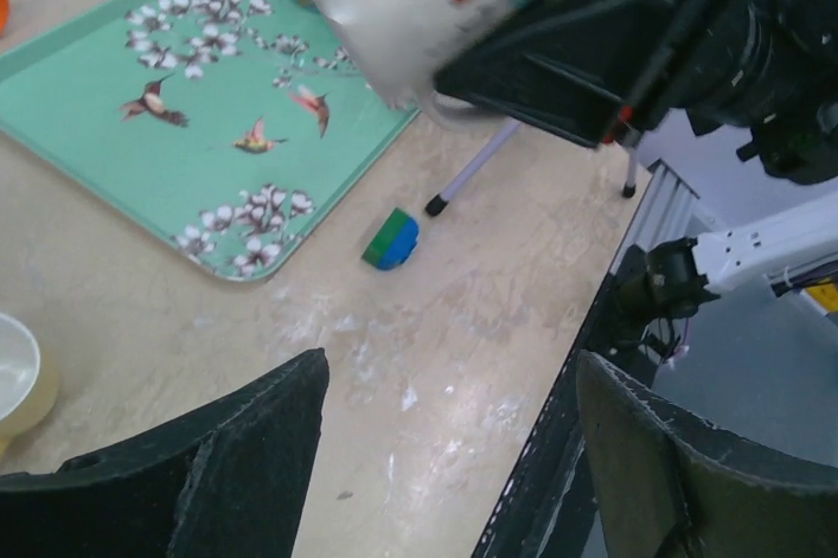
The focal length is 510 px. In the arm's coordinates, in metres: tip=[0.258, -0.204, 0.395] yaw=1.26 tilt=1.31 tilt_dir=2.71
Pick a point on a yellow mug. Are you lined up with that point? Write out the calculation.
Yellow mug: at (11, 383)
Going straight down, the gripper lands at: (294, 467)
Error right in the picture ~ -0.221 m
Error up in the picture ~ 0.052 m
Picture right, in the arm's axes = (cos(yaw), sin(yaw)) = (cos(1.26), sin(1.26)) = (0.306, 0.952)
Picture up, in the arm's axes = (-sin(yaw), cos(yaw)) = (-0.952, 0.306)
Move = error right * picture right + error up * picture up = -0.221 * (0.306, 0.952) + 0.052 * (-0.952, 0.306) = (-0.117, -0.194) m
Goal = tip + move = (0.258, -0.204) + (-0.117, -0.194) = (0.141, -0.398) m
Distance to move = sqrt((-0.117)**2 + (-0.194)**2) = 0.227 m
Lined up (within 0.02 m)? 0.227 >= 0.02, so no
